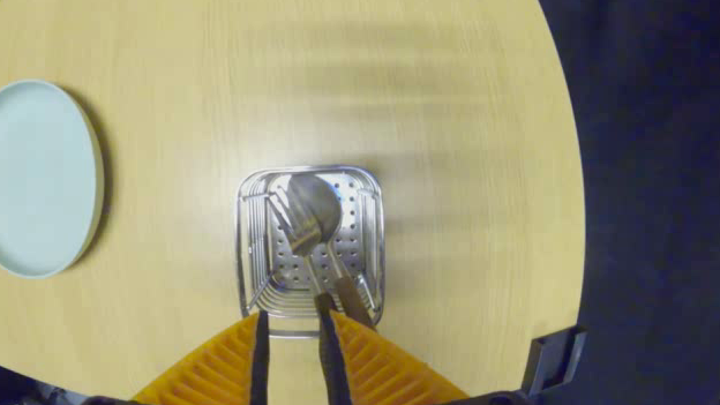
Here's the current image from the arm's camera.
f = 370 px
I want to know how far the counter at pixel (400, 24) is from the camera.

The counter at pixel (400, 24) sits about 28.0 centimetres away.

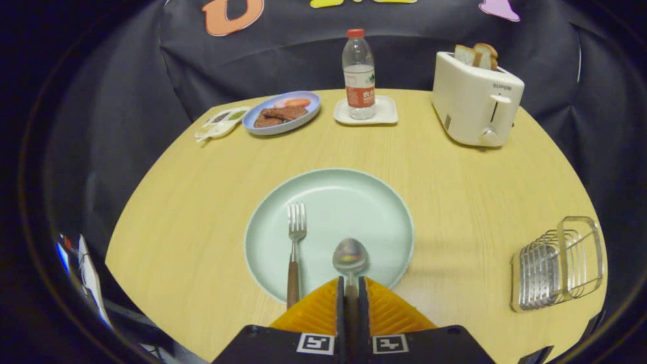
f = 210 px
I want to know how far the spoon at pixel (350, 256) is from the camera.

The spoon at pixel (350, 256) sits about 20.9 centimetres away.

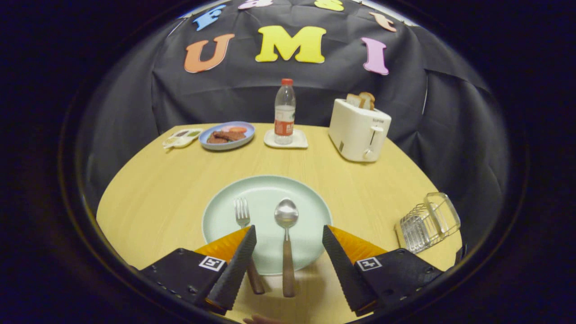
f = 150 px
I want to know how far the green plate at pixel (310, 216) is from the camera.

The green plate at pixel (310, 216) sits about 23.0 centimetres away.

